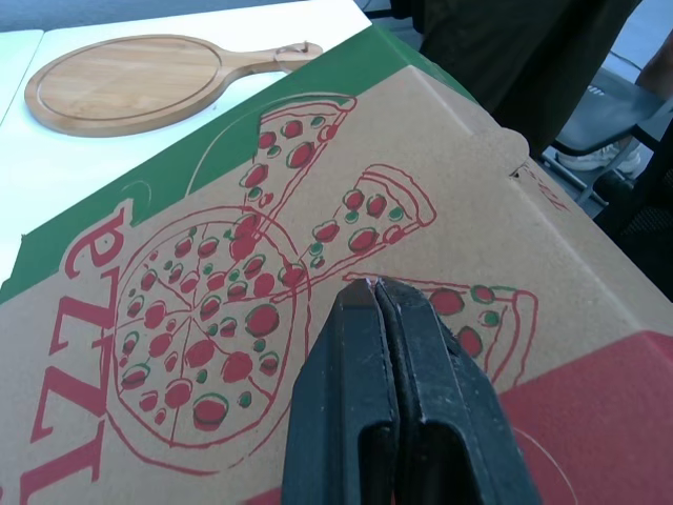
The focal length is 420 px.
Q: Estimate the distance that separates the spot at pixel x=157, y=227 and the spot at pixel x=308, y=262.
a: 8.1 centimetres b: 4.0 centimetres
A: a
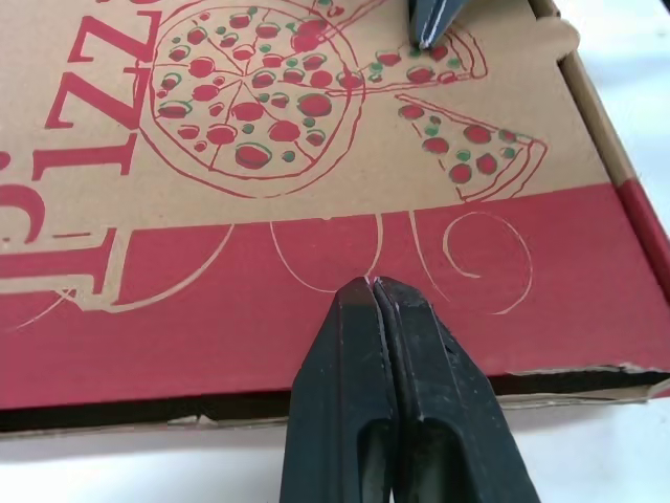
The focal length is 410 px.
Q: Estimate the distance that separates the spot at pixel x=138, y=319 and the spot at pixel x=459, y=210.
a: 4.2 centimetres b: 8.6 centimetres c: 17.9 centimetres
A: b
